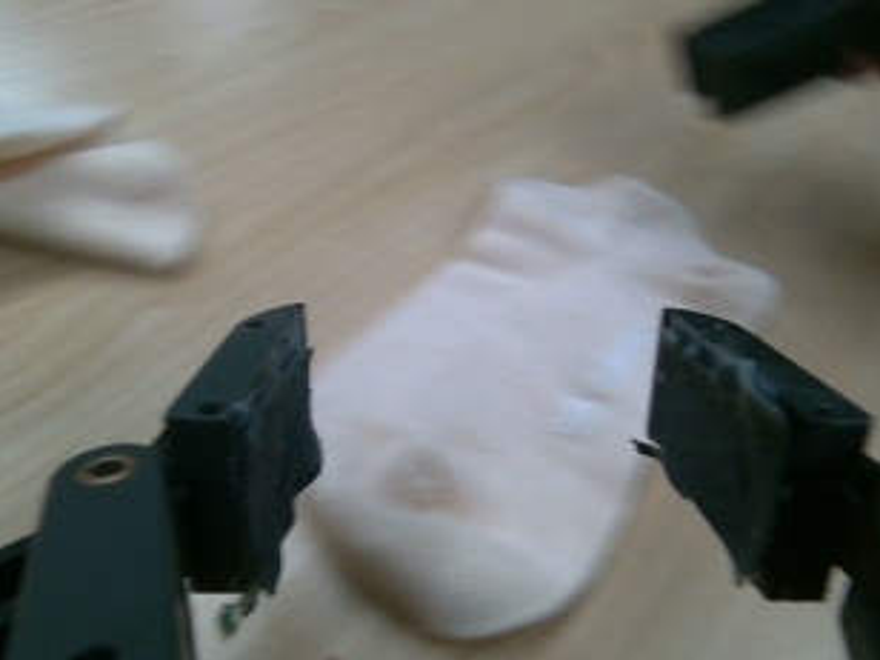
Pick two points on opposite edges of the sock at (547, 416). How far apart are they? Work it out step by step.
True size ≈ 8.3 cm
Edges: (395, 310), (638, 480)
Size in the image = sqrt((638 - 395)^2 + (480 - 310)^2) = 297 px
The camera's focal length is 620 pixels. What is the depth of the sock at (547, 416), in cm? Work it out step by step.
Depth = focal length * true size / size in the image = 620 * 8.3 / 297 = 17.3 cm
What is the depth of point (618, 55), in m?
0.33
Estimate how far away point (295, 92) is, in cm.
24.9
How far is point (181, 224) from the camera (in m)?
0.18
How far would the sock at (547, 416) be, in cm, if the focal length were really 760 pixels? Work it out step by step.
Depth = focal length * true size / size in the image = 760 * 8.3 / 297 = 21.2 cm
